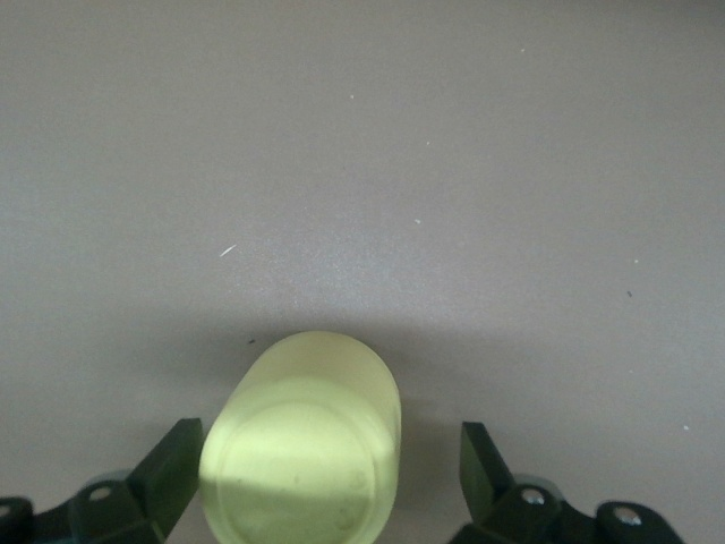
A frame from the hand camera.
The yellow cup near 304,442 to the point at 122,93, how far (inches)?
8 inches
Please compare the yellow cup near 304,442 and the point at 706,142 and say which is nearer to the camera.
the yellow cup near 304,442
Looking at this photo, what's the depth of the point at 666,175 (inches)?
9 inches
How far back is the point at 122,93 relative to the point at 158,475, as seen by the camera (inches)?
4 inches
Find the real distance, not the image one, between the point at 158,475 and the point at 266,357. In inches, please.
2 inches
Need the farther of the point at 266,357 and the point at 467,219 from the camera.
the point at 467,219
